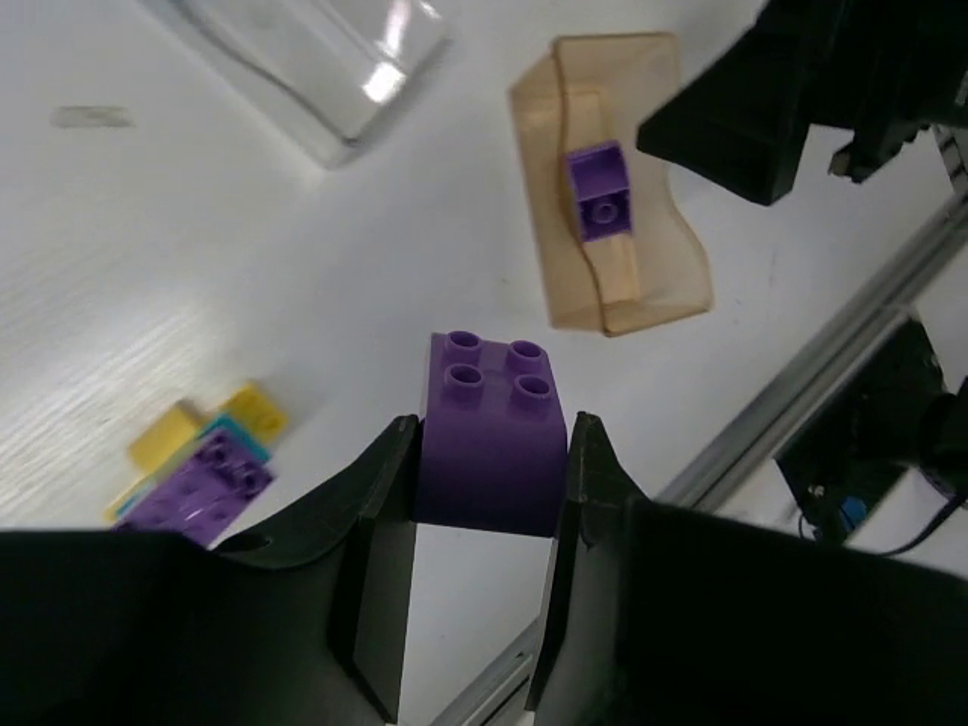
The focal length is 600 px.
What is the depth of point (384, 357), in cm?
34.4
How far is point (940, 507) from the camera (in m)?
0.556
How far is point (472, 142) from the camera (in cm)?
35.5
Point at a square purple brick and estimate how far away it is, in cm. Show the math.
Pixel: (495, 434)
Opposite edges: (424, 426), (566, 440)
Size in pixels = sqrt((566 - 424)^2 + (440 - 426)^2) = 143 px
Real size: about 3.1 cm
Distance = focal length * real size / size in pixels = 600 * 3.1 / 143 = 13.0 cm
